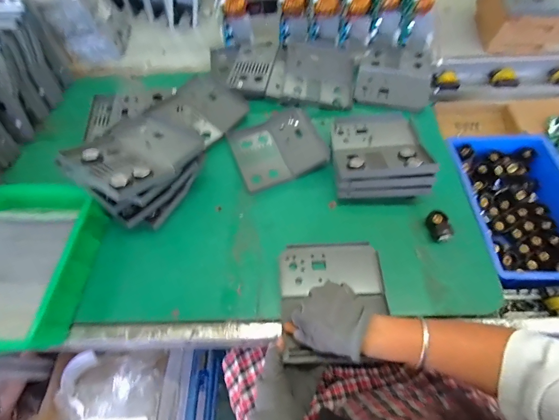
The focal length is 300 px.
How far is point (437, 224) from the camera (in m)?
0.475
